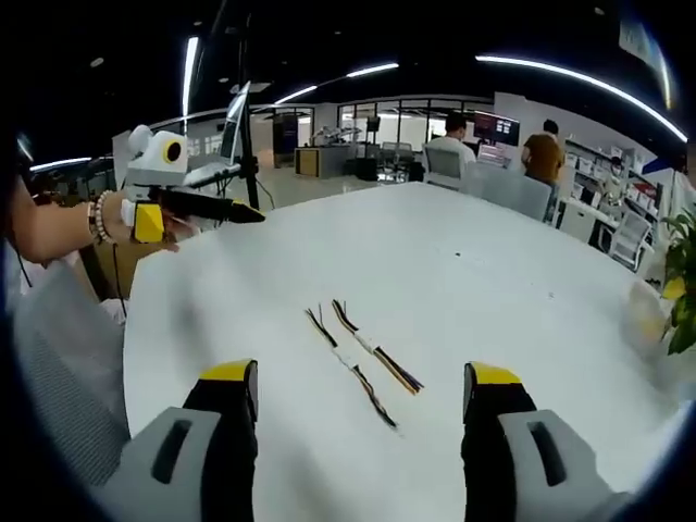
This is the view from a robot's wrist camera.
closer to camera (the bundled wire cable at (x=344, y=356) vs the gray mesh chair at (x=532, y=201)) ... bundled wire cable
